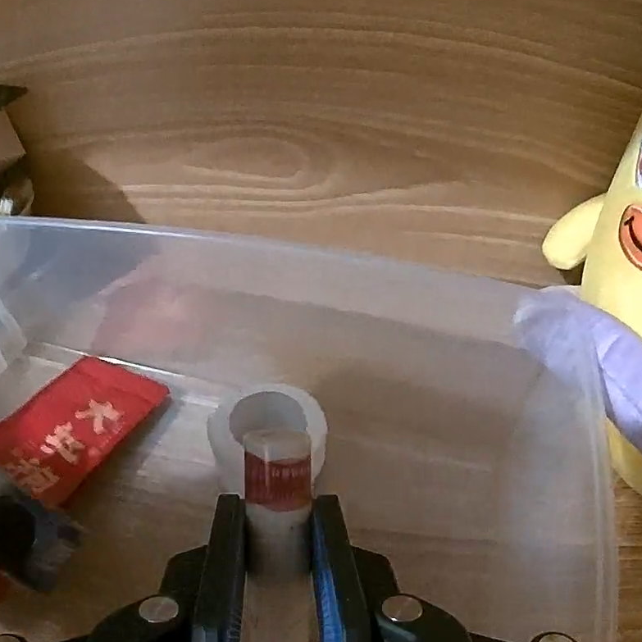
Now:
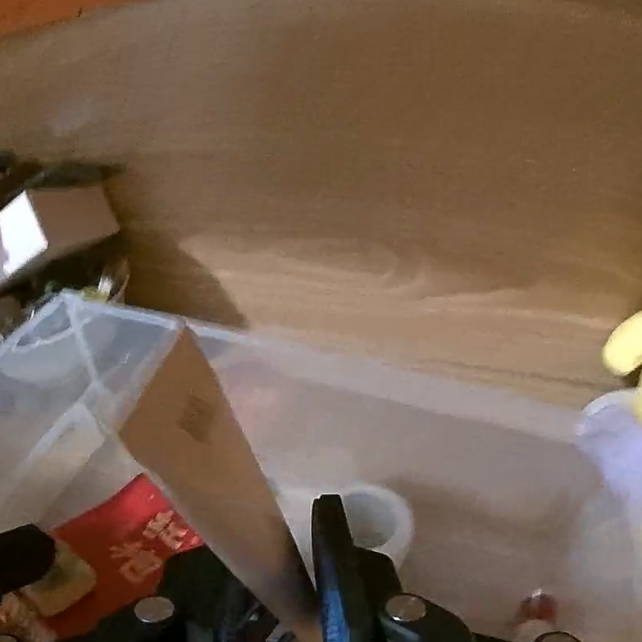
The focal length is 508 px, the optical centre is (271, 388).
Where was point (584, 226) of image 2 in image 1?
[512, 113]
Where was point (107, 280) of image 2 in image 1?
[7, 201]
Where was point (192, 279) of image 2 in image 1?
[98, 196]
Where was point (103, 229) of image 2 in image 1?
[7, 151]
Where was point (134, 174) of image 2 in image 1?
[38, 94]
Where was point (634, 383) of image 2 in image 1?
[577, 275]
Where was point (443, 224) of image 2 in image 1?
[357, 115]
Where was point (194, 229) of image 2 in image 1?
[100, 143]
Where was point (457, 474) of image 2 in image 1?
[378, 370]
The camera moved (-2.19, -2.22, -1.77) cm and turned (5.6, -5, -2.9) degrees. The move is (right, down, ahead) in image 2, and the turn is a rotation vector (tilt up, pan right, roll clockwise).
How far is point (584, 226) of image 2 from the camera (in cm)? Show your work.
Match in image 1: (512, 113)
Lens distortion: too large to triangulate
Depth: about 21.3 cm
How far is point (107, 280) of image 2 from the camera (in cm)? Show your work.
Match in image 1: (7, 201)
Lens distortion: too large to triangulate
Depth: about 26.7 cm
